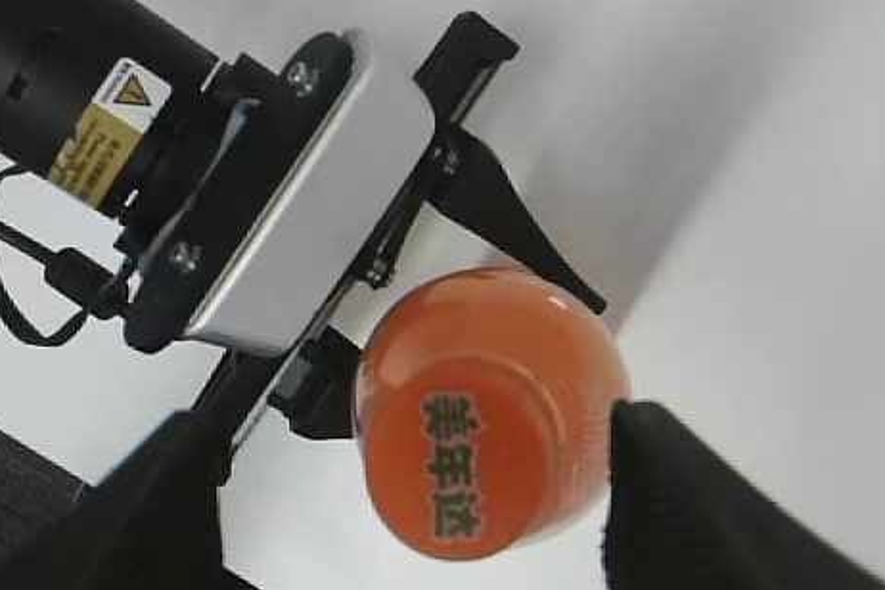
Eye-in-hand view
Is the gripper pointing at the label at (133,96) tightly enough, meaning within 0.04 m?
a: No b: Yes
Answer:
a
How far left or right, up or down, and forward or back must the fingertips move to reach the bottle at (489,380)?
Answer:
Right by 0.012 m; up by 0.000 m; forward by 0.024 m
From the tips of the fingers, how far forward along the approach axis is the label at (133,96)?
a: 0.070 m b: 0.140 m
Answer:
b
